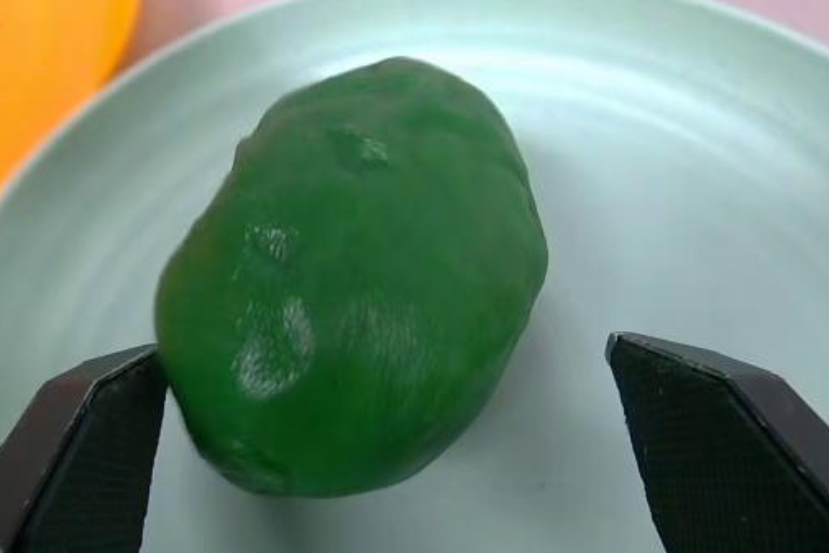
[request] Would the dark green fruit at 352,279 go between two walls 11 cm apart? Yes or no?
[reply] Yes.
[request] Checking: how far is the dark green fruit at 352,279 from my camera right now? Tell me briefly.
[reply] 7.9 cm from the camera.
